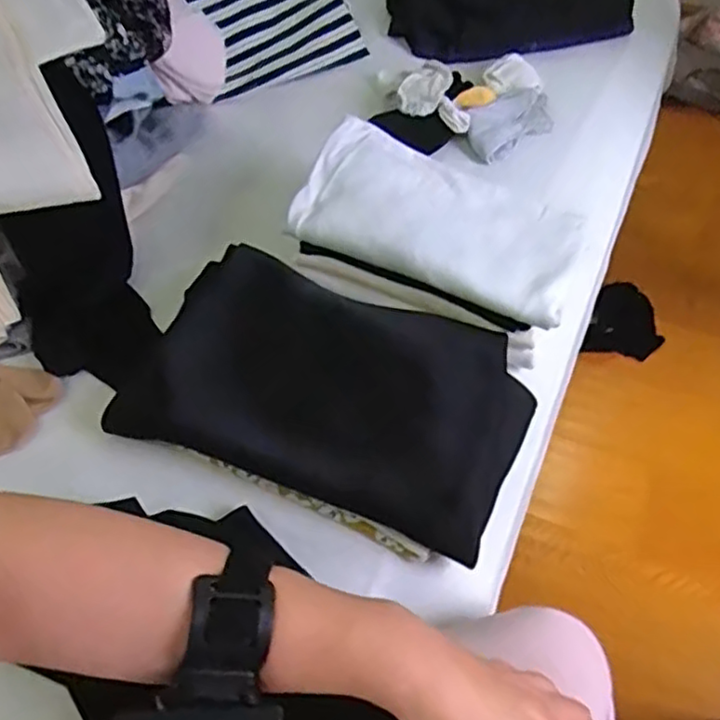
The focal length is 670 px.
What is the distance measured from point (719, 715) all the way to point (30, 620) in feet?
3.07

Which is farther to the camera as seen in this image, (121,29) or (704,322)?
(704,322)

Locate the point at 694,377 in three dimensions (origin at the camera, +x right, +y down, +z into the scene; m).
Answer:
(0.590, 0.030, 1.185)

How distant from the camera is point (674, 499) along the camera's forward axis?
1.04 meters

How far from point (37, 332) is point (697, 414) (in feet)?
3.30

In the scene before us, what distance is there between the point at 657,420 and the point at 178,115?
0.86 m

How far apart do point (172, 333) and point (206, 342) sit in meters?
0.03

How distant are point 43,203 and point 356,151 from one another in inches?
11.30

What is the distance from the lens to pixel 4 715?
1.461ft

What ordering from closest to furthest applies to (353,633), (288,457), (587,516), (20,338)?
1. (353,633)
2. (288,457)
3. (20,338)
4. (587,516)

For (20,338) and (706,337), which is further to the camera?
(706,337)

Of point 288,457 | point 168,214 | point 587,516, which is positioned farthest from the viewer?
point 587,516

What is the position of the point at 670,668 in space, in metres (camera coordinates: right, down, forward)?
(0.429, 0.426, 0.927)

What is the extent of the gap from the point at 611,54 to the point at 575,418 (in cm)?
53.7

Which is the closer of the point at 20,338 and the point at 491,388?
the point at 491,388

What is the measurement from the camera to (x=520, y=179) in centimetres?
77.2

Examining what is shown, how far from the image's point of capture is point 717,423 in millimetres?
1122

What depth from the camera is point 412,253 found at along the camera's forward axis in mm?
584

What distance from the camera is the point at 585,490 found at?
3.390ft

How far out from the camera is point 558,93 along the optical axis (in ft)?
2.78

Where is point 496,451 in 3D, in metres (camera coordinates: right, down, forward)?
(0.112, 0.075, 0.550)

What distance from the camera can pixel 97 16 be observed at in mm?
582

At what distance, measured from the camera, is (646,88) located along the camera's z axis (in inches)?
35.77
